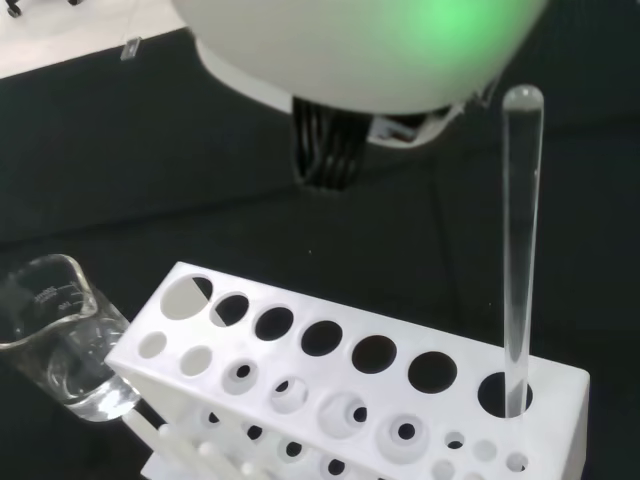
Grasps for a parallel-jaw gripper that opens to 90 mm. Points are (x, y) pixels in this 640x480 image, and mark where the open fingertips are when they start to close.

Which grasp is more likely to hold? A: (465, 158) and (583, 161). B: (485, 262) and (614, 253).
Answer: A

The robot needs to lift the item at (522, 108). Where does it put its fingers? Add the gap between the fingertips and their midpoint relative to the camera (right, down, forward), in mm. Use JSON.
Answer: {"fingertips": [[483, 186], [561, 183]], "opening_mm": 39, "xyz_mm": [107, -30, 330]}

